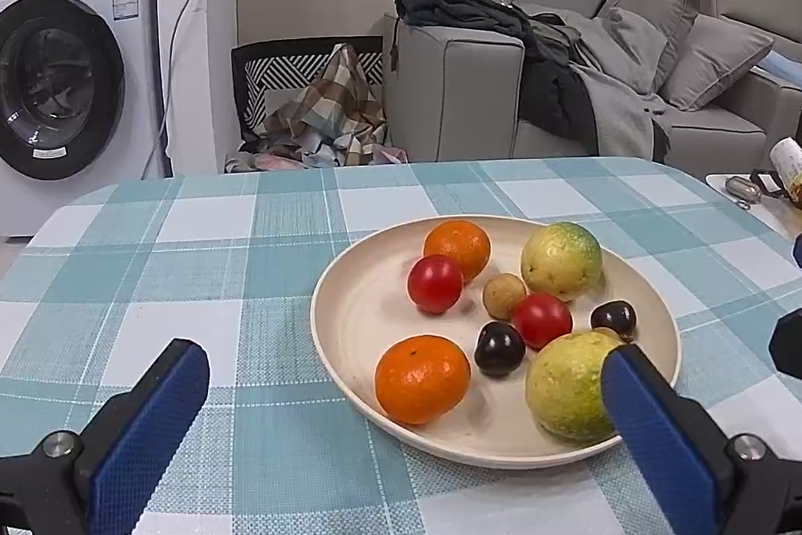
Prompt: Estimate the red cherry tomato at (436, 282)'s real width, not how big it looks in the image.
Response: 3.1 cm

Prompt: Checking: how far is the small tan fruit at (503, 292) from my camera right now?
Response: 24.9 cm

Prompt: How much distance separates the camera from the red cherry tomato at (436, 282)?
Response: 25.0 cm

